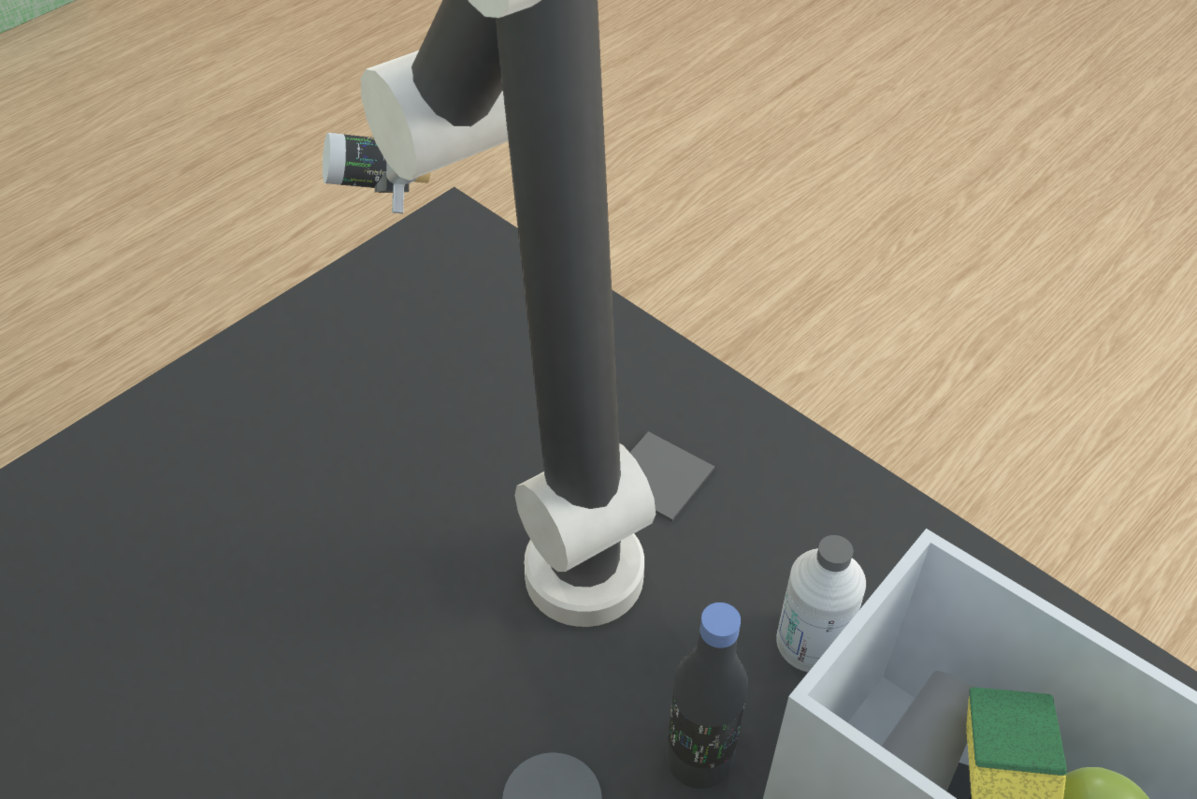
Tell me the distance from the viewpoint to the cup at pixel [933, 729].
~101.9 cm
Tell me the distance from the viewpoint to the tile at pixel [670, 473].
~136.5 cm
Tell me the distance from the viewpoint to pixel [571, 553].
~114.7 cm
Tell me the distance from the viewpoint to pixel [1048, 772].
~91.9 cm
